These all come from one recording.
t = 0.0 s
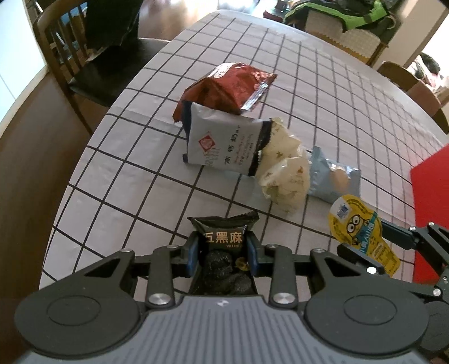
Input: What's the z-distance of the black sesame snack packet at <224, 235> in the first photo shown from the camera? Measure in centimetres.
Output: 13.2 centimetres.
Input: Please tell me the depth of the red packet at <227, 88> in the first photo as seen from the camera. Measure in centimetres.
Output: 17.4 centimetres.
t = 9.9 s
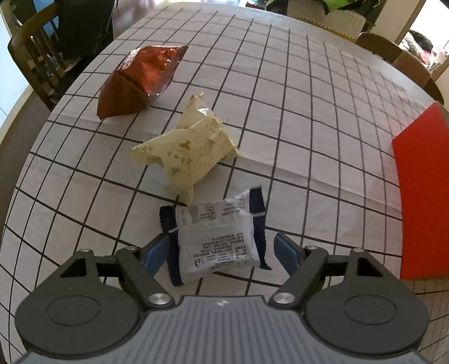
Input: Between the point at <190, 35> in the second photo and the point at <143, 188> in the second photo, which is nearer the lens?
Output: The point at <143, 188> in the second photo.
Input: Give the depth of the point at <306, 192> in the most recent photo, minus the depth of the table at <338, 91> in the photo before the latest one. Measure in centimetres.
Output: -12.0 centimetres.
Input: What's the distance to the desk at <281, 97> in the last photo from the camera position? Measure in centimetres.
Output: 24.7 centimetres.
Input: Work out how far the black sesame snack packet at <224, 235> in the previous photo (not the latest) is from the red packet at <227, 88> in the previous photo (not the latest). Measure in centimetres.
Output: 12.3 centimetres.
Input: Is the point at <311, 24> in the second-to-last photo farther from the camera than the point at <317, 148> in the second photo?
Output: Yes.
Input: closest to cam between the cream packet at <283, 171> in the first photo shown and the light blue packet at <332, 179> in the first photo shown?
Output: The cream packet.
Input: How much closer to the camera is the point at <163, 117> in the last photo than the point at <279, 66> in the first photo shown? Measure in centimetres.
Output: 9.7 centimetres.
